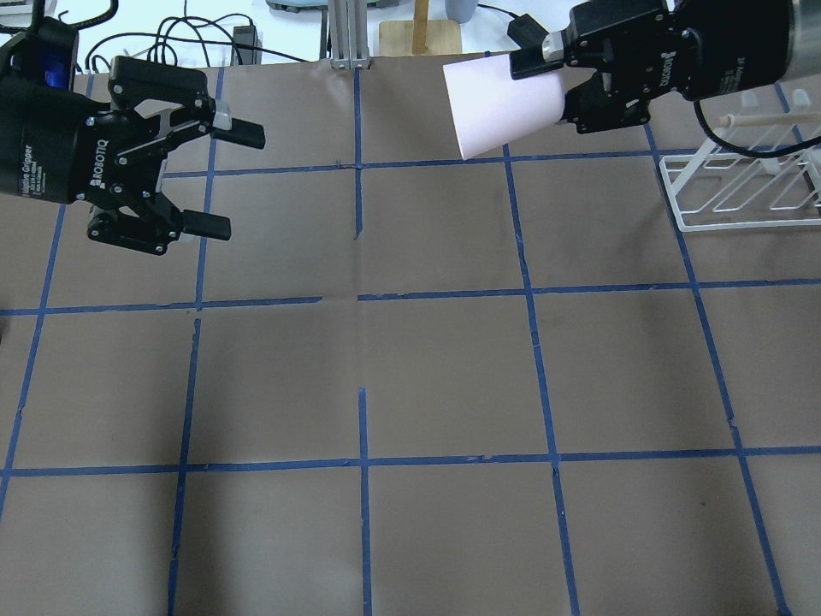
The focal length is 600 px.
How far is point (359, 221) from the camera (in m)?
0.941
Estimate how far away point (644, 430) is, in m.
0.782
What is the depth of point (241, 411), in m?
0.826
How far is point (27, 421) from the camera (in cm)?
83.3
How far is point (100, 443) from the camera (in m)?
0.812
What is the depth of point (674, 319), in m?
0.842
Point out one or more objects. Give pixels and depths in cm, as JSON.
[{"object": "aluminium frame post", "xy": [348, 19], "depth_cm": 97.2}, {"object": "wooden mug tree stand", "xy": [418, 35], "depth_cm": 114.1}, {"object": "blue cup on desk", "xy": [458, 11], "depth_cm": 117.9}]
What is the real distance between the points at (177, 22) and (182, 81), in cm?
98.5
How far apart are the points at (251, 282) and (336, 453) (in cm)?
28.6
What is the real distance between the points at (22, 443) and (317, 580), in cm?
44.8
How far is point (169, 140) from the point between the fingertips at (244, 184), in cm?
7.2
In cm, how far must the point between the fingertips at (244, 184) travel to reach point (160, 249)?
8.5
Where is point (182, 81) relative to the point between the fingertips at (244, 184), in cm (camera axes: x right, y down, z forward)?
-2.9, -5.3, -6.4
